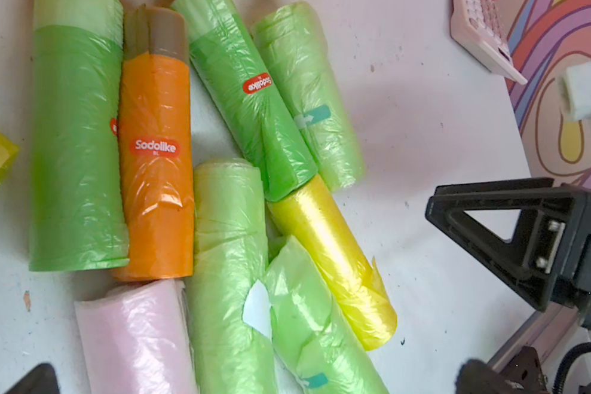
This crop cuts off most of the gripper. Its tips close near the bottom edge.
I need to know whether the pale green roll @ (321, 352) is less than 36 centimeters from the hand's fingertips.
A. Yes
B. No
A
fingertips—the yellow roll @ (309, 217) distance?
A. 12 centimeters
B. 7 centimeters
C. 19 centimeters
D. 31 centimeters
C
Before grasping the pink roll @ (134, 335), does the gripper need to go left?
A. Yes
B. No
A
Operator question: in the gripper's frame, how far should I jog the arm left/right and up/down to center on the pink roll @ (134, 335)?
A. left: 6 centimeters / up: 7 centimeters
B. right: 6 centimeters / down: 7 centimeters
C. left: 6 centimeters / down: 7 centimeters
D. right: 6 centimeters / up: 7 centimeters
C
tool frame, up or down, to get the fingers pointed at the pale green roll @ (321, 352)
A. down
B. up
A
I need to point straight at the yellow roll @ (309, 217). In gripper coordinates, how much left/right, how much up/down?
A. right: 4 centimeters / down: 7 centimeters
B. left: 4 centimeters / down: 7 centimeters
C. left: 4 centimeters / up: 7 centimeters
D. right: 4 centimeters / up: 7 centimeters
A
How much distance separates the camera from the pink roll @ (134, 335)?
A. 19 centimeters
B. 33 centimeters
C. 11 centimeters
A
